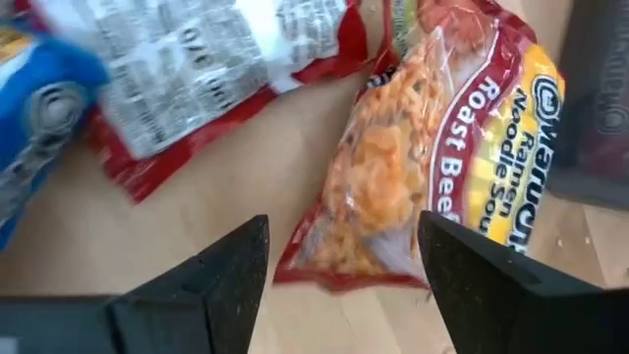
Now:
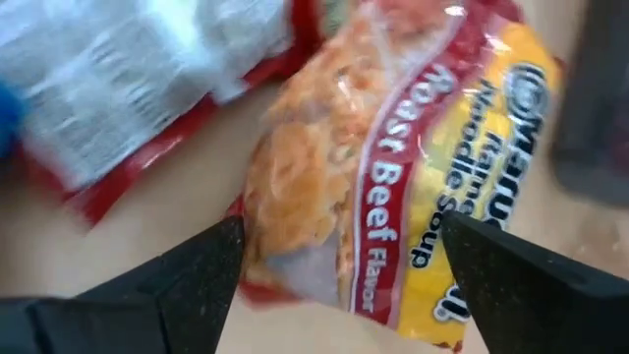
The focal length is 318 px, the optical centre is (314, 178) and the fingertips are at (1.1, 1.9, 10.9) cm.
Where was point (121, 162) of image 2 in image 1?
[184, 137]
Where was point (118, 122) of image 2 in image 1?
[189, 100]
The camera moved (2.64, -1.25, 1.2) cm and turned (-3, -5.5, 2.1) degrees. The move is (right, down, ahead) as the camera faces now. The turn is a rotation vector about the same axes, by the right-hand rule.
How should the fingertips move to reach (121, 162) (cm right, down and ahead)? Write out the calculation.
Same point in image 1: (184, 137)
Lens distortion: small
With the camera's turn undone = (184, 137) rotated by (3, 5.5, -2.1) degrees = (216, 126)
Parallax in x = 216 - 121 = 95 px
Pixels from centre = 216 - 314 = -98 px
Depth = (focal length · move right - pixels from centre · move ahead) / parallax = (318 · 2.64 - (-98) · 1.2) / 95 = (839.52 - (-117.6)) / 95 = 957.12 / 95 = 10.1 cm
Right of the camera = (x - centre x) · depth / focal length = (121 - 314) · 10.1 / 318 = -6.1 cm
Down from the camera = (y - centre y) · depth / focal length = (162 - 178) · 10.1 / 318 = -0.5 cm
From the fingertips = (right, down, depth) - fingertips = (-6.1, -0.5, 10.1) - (1.1, 1.9, 10.9) = (-7.2, -2.4, -0.8) cm
Would the fingertips close on that exact spot? no
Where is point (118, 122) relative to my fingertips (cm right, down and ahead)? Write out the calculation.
Same point in image 1: (189, 100)
Lens distortion: small
With the camera's turn undone = (189, 100) rotated by (3, 5.5, -2.1) degrees = (219, 89)
Parallax in x = 219 - 118 = 101 px
Pixels from centre = 219 - 314 = -95 px
Depth = (focal length · move right - pixels from centre · move ahead) / parallax = (318 · 2.64 - (-95) · 1.2) / 101 = (839.52 - (-114)) / 101 = 953.52 / 101 = 9.4 cm
Right of the camera = (x - centre x) · depth / focal length = (118 - 314) · 9.4 / 318 = -5.8 cm
Down from the camera = (y - centre y) · depth / focal length = (122 - 178) · 9.4 / 318 = -1.7 cm
From the fingertips = (right, down, depth) - fingertips = (-5.8, -1.7, 9.4) - (1.1, 1.9, 10.9) = (-6.9, -3.6, -1.5) cm
Would the fingertips close on that exact spot? no
